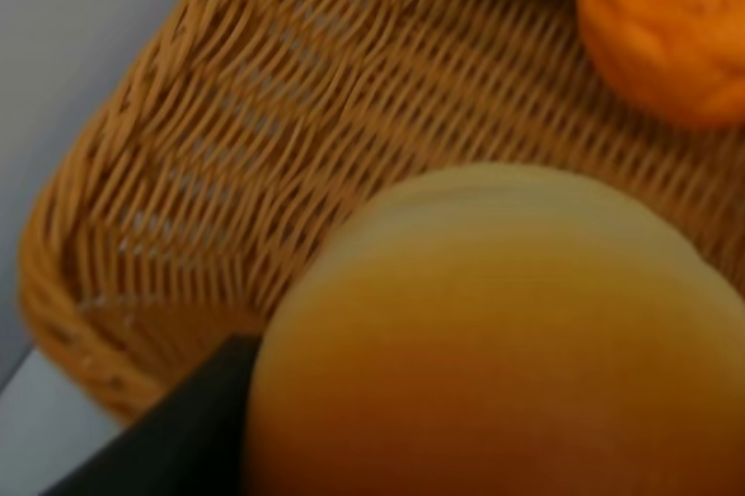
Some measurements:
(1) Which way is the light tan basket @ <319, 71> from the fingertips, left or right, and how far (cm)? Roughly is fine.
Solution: left: 5
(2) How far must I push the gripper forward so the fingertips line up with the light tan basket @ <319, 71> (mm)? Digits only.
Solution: 176
